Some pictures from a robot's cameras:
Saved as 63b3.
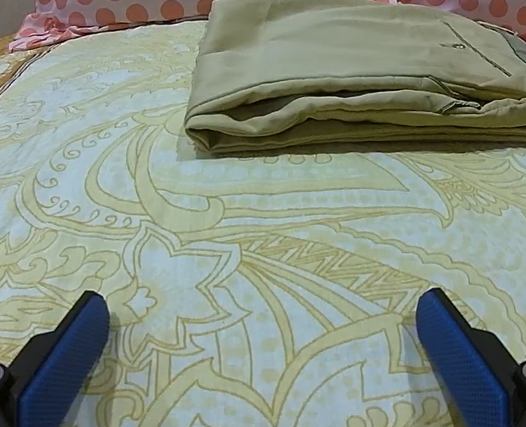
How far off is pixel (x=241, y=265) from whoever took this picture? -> 135mm.
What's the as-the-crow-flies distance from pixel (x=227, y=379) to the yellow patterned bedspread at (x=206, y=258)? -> 48mm.
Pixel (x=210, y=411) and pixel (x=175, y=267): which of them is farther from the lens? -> Pixel (x=175, y=267).
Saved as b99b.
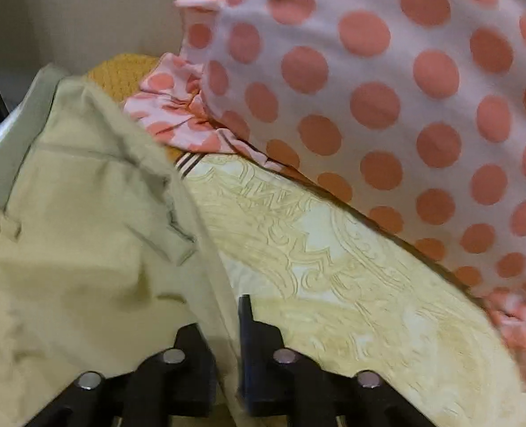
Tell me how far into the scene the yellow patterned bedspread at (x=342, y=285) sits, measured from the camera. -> 149mm.
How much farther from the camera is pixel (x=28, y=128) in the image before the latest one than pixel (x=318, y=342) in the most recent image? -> 88mm.
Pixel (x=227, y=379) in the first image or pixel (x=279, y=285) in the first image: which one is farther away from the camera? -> Pixel (x=279, y=285) in the first image.
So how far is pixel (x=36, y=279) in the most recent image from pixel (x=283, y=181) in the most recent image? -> 166mm.
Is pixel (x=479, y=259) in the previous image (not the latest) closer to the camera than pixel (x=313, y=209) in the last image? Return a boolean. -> True
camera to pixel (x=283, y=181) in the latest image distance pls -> 183mm.
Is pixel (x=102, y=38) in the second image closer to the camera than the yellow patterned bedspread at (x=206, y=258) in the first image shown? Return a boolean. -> False
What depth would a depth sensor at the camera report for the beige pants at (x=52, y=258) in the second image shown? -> 117mm.
